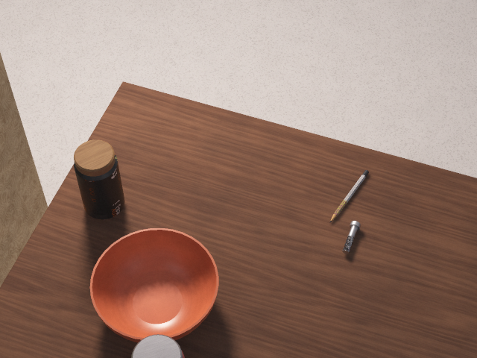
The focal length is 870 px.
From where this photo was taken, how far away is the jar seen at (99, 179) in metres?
1.21 m
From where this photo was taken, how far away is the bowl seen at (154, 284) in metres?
1.23 m
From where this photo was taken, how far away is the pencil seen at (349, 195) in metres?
1.31 m
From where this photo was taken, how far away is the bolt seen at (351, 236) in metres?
1.26 m
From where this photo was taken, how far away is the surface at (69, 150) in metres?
2.22 m
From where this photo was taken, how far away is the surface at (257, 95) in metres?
2.33 m
